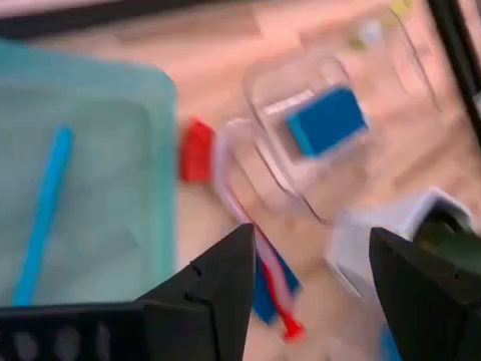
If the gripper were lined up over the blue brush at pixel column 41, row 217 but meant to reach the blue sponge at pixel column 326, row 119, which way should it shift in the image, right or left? right
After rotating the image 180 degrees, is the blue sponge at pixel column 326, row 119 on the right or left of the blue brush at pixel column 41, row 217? left
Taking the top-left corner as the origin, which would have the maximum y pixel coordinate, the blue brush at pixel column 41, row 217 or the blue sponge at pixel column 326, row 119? the blue brush
